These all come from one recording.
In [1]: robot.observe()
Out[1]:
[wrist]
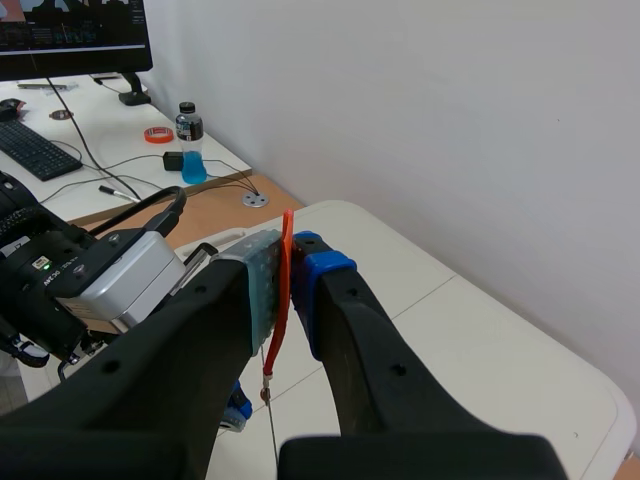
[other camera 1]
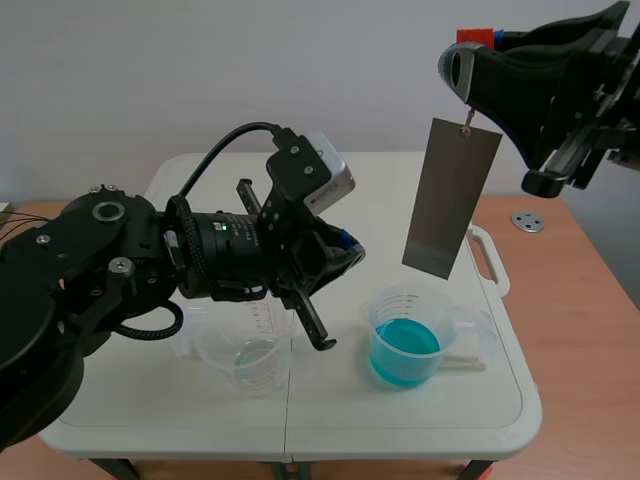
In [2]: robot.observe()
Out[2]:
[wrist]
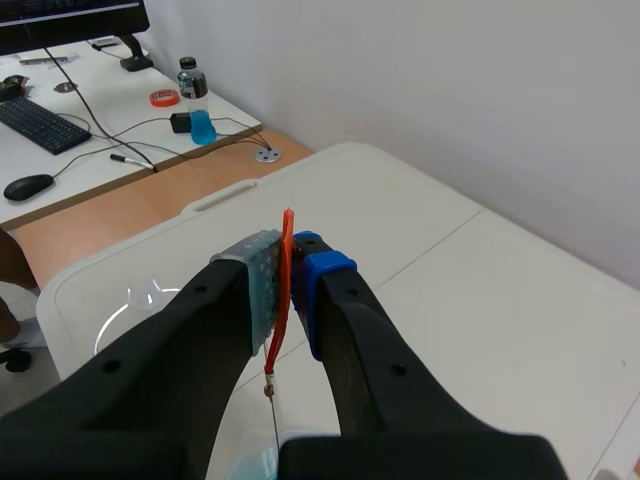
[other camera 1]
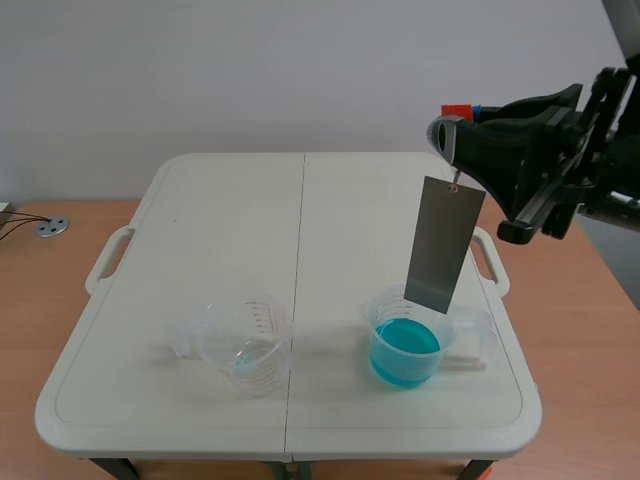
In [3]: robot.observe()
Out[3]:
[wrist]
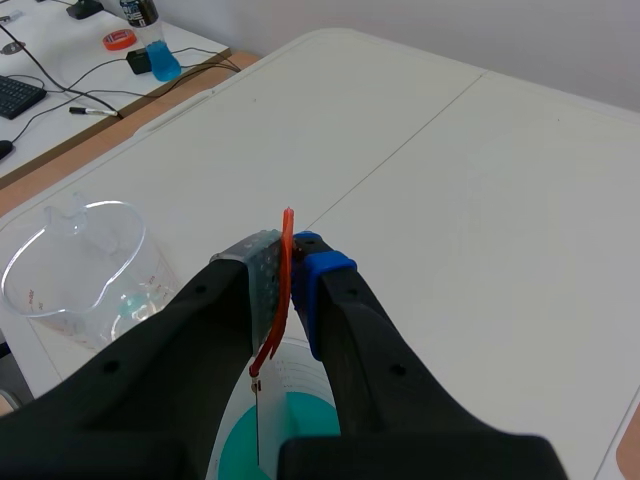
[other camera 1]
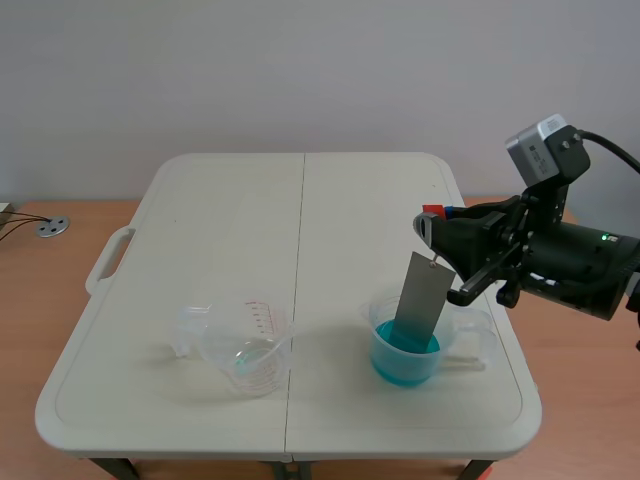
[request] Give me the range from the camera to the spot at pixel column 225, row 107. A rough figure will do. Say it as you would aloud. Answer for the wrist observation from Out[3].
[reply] nineteen inches
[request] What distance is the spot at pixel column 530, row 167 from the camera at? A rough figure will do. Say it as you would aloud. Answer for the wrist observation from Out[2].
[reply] twenty-five inches
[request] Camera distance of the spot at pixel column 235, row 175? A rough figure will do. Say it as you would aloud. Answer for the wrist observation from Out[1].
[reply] forty-six inches
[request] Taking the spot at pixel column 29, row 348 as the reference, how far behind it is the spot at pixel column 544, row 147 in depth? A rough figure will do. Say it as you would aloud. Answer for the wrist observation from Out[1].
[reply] fourteen inches
